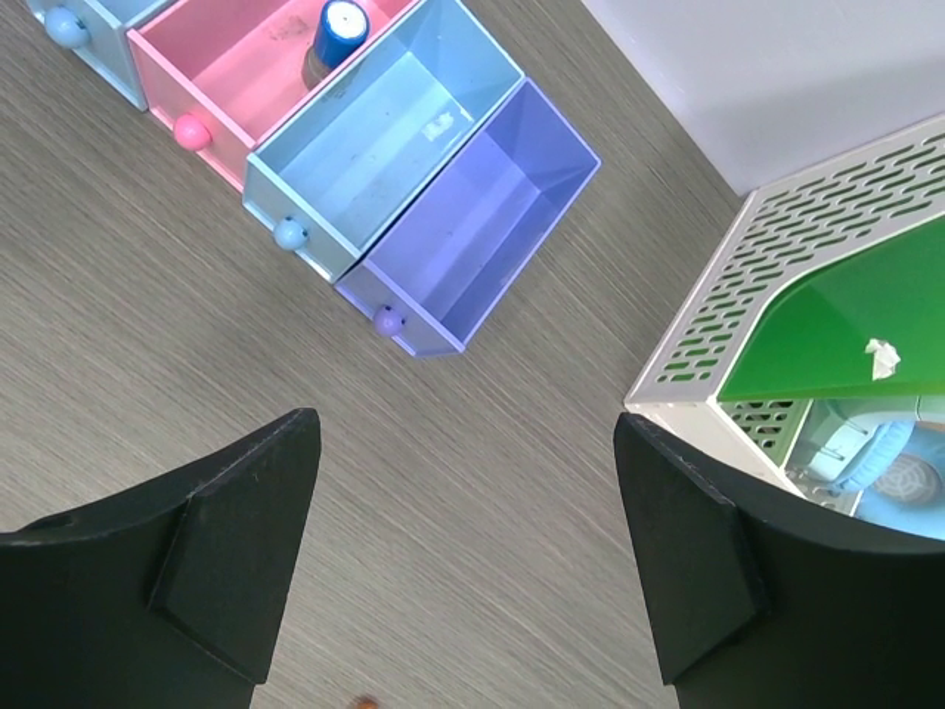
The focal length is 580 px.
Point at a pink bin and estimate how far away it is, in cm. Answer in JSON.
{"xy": [222, 62], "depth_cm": 35.2}
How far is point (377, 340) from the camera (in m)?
0.382
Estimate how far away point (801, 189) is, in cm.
47.8
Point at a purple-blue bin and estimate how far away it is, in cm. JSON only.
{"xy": [434, 276], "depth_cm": 39.8}
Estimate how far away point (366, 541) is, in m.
0.369
